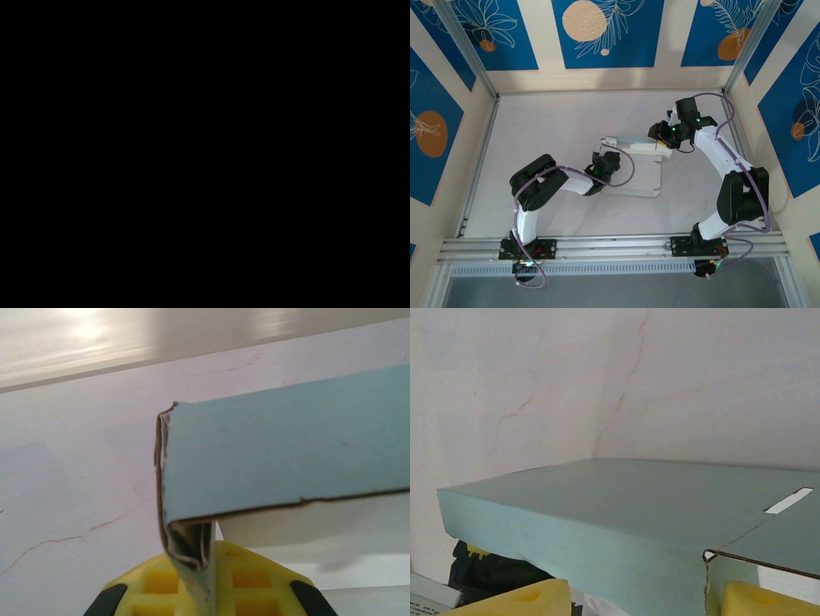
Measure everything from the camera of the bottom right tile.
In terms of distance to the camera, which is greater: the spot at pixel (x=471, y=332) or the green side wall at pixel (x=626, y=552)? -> The spot at pixel (x=471, y=332).
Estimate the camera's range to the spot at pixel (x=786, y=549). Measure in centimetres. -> 8.9 centimetres.
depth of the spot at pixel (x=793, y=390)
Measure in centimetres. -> 19.2 centimetres.
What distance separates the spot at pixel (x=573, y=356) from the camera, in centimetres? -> 31.0 centimetres.
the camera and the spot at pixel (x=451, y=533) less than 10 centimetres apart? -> Nope.
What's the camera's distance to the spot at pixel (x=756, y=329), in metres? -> 0.202 metres.
